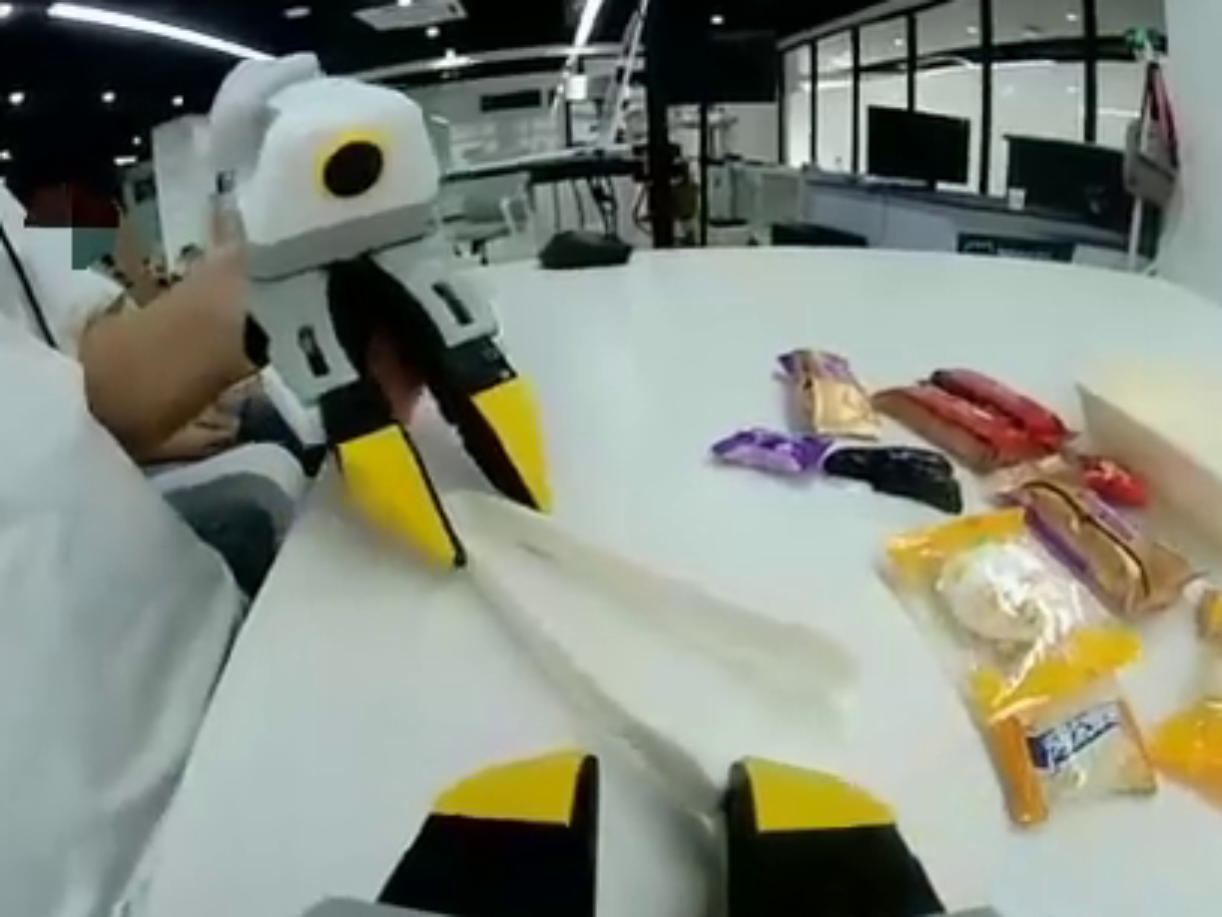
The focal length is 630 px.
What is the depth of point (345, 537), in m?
0.206
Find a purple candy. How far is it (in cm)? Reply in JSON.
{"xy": [765, 451], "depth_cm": 23.4}
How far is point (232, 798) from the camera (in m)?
0.109
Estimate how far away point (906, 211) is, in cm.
212.0
